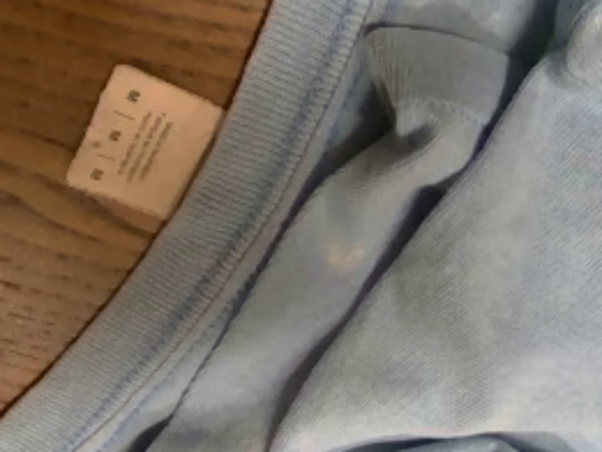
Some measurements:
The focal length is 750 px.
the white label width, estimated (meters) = 0.02
